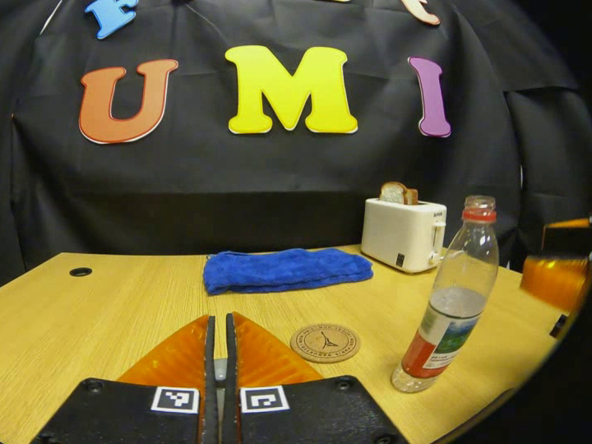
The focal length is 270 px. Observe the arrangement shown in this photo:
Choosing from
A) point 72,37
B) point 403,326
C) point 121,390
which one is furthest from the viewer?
point 72,37

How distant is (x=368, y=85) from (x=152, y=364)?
81.2 centimetres

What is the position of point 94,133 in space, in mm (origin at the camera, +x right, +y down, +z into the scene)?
(-530, -277, 521)

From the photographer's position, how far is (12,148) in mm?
413

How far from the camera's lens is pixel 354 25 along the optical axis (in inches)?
24.26

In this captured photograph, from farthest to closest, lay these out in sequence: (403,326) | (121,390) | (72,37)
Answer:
(72,37) > (403,326) > (121,390)

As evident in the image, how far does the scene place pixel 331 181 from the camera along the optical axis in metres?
0.674

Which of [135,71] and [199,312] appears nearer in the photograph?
[199,312]

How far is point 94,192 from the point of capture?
539 mm

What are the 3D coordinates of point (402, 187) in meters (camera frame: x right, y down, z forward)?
(0.262, -0.089, 0.595)

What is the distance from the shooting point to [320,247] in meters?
0.732

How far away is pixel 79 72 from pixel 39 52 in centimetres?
26.2

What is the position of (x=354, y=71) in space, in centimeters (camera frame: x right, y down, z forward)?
(20.3, -47.6, 63.8)

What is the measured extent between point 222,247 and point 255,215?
129 mm

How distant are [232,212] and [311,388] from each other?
1.958ft

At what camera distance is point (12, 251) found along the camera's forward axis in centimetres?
43.2

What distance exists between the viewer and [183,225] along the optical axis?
619mm

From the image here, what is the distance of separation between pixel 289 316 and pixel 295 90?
605 millimetres

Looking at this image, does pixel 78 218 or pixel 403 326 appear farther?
pixel 78 218

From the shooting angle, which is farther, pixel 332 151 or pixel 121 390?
pixel 332 151

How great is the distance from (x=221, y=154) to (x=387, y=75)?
1.896 ft

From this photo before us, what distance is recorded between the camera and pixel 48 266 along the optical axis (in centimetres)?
40.3

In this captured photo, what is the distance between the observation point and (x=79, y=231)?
562 mm
